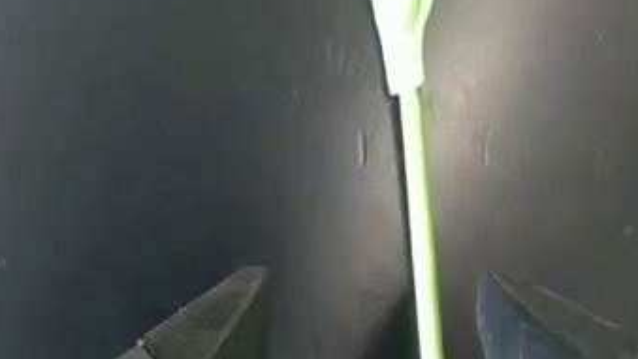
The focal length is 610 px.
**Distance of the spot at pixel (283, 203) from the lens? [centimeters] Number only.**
12.7

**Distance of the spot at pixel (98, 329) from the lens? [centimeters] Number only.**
12.2

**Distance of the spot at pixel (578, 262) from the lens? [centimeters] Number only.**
13.0

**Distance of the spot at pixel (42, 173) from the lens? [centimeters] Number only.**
12.4

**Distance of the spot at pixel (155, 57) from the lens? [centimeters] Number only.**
12.8

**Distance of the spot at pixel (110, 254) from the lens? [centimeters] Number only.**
12.3

